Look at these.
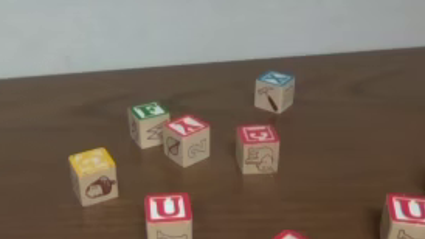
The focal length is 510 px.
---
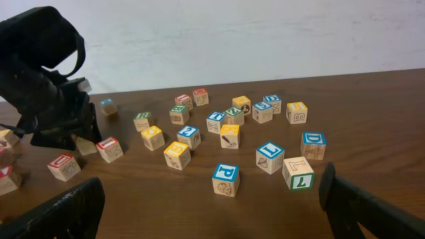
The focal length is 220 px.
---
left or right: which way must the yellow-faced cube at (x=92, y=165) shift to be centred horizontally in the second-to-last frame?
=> right
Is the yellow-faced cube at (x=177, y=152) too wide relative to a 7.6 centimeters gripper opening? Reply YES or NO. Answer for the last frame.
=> NO
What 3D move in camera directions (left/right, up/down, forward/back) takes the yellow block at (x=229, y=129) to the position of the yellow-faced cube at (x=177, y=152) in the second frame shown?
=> left: 8.3 centimeters, then down: 3.5 centimeters, then back: 3.3 centimeters
